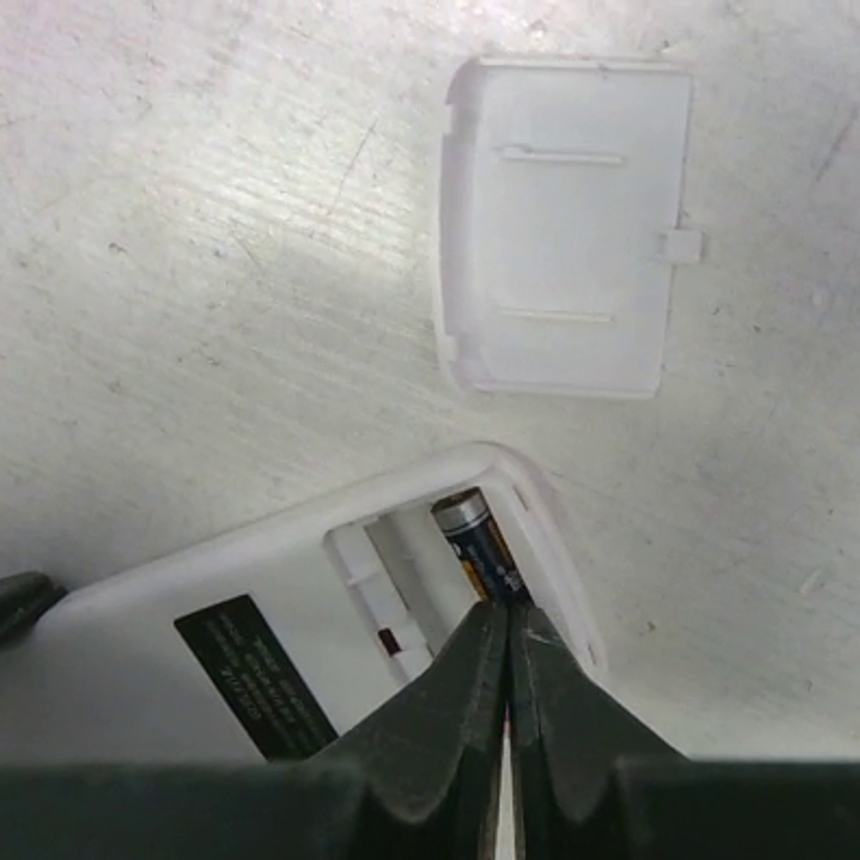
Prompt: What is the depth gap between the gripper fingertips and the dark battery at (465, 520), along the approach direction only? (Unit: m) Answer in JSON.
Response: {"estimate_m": 0.013}

